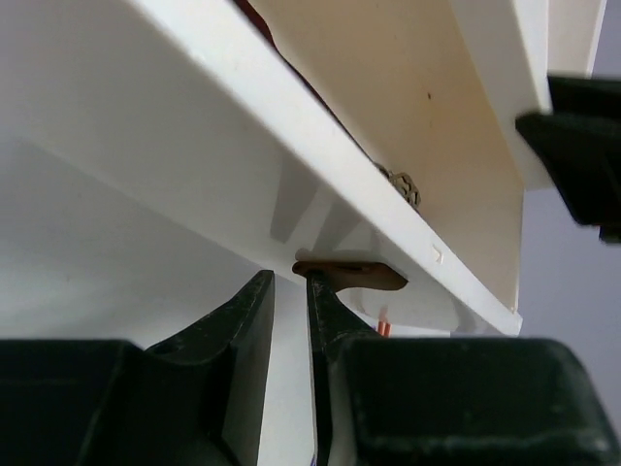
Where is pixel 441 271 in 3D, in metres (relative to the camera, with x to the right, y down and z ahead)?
(0.046, 0.012, 0.127)

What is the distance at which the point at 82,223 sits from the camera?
0.25 m

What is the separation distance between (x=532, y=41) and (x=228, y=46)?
141mm

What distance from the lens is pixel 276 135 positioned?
0.07 meters

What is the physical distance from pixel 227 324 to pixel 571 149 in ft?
0.58

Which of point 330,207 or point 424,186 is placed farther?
point 424,186

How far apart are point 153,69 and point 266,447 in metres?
0.38

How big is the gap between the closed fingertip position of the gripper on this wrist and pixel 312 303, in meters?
0.04

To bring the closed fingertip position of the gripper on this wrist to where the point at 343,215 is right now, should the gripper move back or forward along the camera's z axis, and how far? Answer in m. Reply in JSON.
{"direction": "back", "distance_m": 0.053}

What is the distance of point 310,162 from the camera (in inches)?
3.10

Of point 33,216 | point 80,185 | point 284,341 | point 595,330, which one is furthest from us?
point 595,330

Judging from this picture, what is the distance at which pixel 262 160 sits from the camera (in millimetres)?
81

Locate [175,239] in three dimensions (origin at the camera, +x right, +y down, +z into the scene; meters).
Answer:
(-0.101, 0.002, 0.301)

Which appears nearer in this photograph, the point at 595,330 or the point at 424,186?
the point at 424,186

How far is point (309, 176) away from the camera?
82 millimetres

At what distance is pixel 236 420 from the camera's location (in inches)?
2.73

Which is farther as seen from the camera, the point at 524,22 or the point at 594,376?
the point at 594,376

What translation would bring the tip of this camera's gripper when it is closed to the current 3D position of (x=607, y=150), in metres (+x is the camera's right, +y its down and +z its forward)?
(0.142, -0.055, 0.019)

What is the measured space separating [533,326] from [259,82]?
2.746 ft

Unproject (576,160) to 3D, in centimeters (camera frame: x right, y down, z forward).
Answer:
(13.1, -3.6, 18.1)

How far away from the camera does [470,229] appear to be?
23.6cm

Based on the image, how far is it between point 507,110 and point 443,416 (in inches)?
6.89

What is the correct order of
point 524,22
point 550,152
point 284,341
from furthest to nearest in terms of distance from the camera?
point 284,341
point 550,152
point 524,22

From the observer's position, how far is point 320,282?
12.9 centimetres

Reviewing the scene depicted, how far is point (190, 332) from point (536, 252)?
79.0 centimetres

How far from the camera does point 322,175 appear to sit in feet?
0.27

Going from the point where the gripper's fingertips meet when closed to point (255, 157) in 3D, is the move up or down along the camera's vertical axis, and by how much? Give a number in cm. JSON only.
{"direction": "up", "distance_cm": 3.3}
